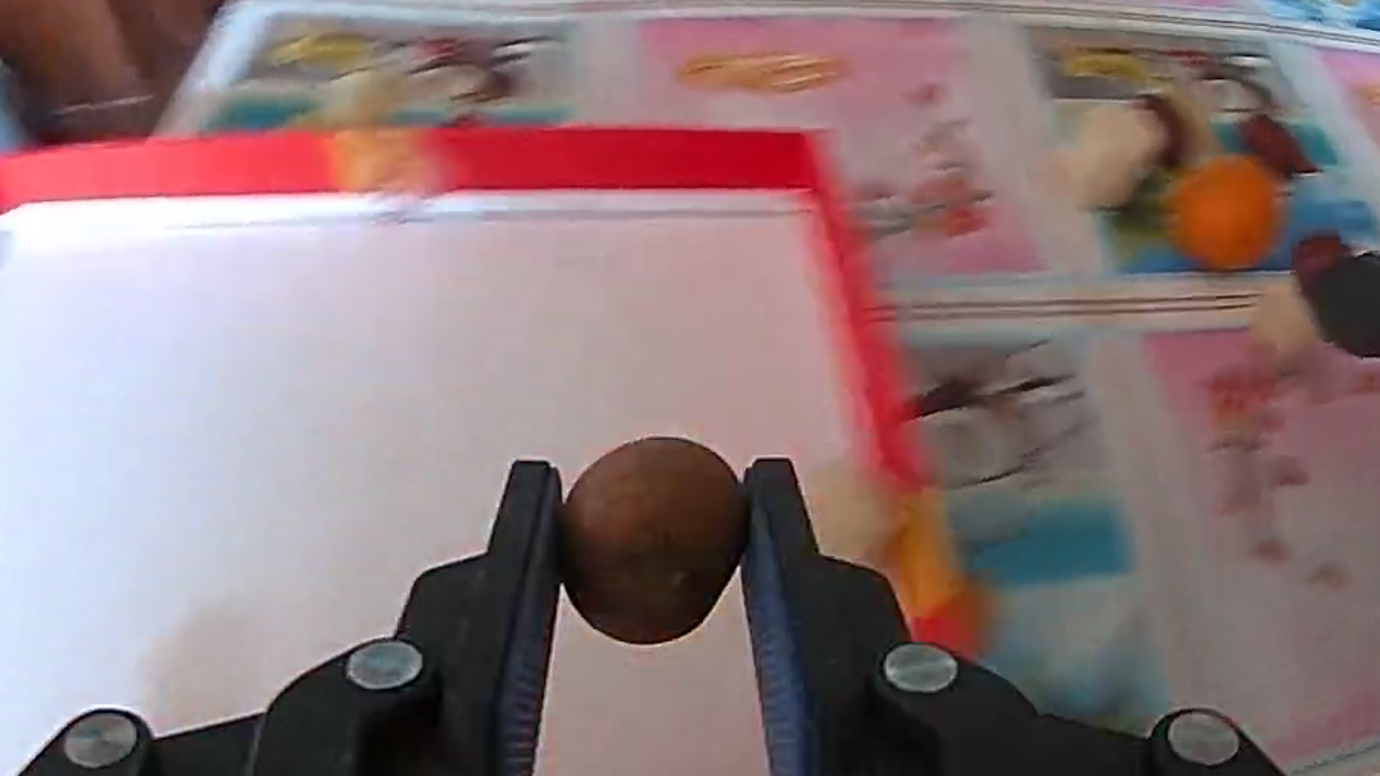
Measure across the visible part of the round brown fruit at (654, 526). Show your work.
Physical span ~ 2.4 cm
Opposite edges: (654, 437), (654, 642)
Span in the image = 642 - 437 = 205 px
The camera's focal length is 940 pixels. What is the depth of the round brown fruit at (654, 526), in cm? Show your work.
Distance = focal length * physical span / span in the image = 940 * 2.4 / 205 = 11.0 cm
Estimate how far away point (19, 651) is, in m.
0.16
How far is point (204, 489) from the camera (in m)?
0.19
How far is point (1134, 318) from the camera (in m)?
0.23
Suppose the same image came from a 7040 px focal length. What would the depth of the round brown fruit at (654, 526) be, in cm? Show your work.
Distance = focal length * physical span / span in the image = 7040 * 2.4 / 205 = 82.4 cm
